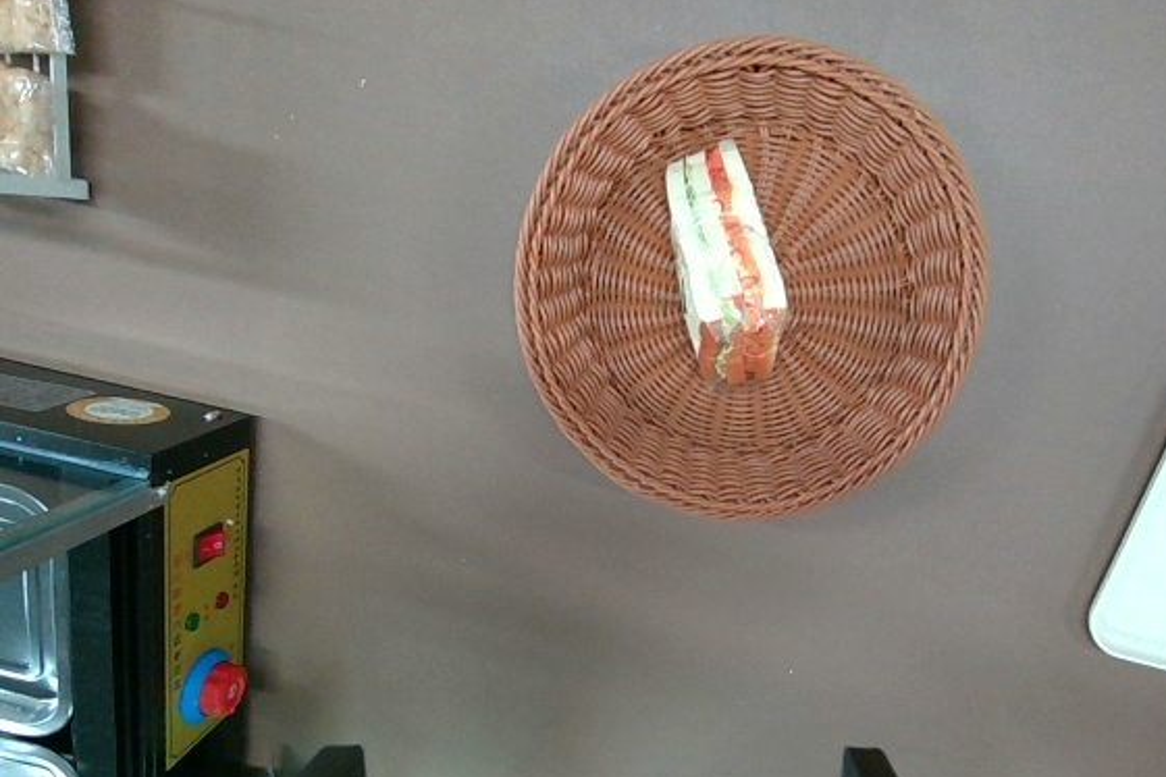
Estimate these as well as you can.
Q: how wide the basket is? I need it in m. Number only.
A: 0.290
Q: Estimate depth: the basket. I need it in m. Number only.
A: 0.517
